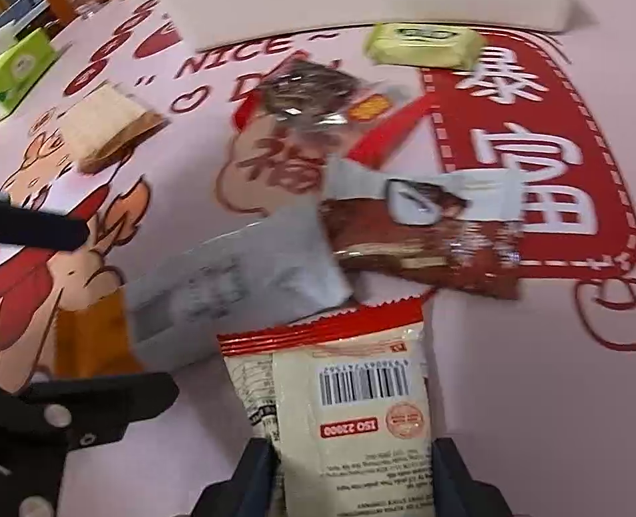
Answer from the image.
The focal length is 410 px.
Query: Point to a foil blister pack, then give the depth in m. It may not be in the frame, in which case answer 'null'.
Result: null
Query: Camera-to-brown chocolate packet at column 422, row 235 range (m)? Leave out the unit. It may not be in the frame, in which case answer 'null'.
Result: 0.142
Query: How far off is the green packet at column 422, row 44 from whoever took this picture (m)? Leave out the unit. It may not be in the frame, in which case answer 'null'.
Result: 0.215
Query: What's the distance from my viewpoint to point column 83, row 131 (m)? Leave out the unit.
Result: 0.254
